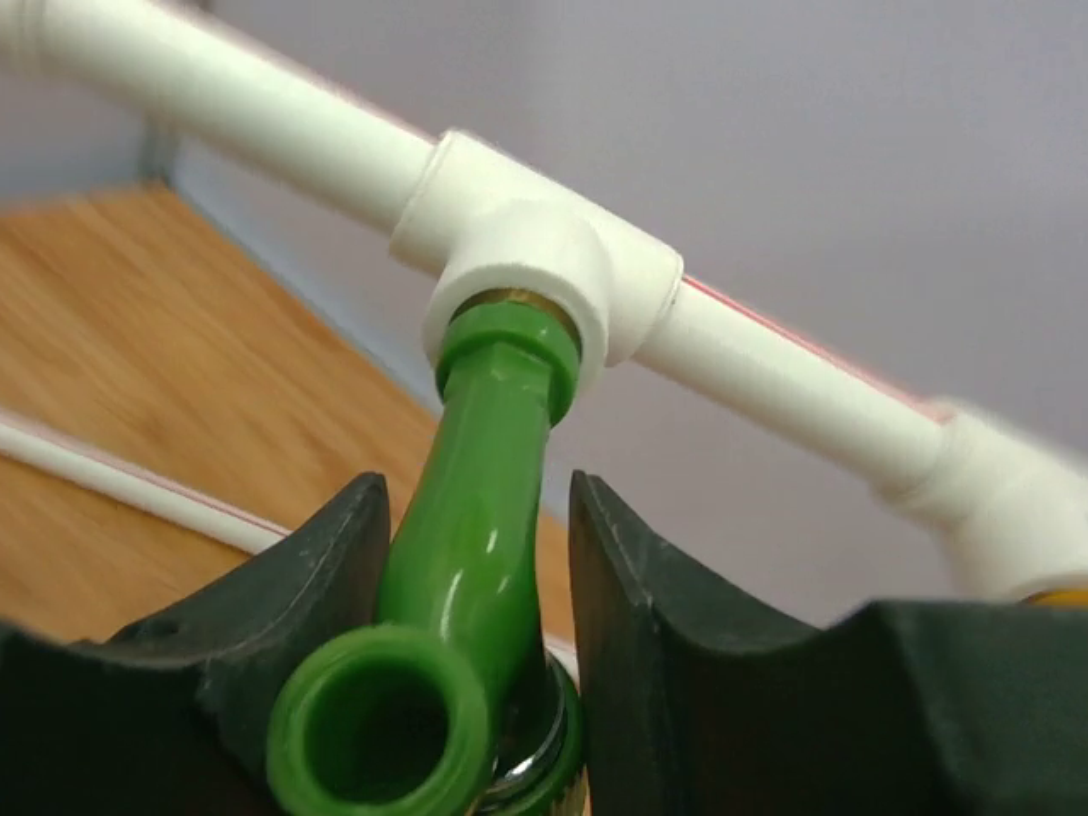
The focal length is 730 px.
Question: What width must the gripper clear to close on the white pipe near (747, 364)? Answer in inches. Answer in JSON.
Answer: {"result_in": 0.9}

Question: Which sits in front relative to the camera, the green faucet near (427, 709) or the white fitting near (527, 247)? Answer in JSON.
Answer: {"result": "green faucet"}

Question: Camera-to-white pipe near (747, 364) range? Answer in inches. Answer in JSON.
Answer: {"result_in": 7.1}

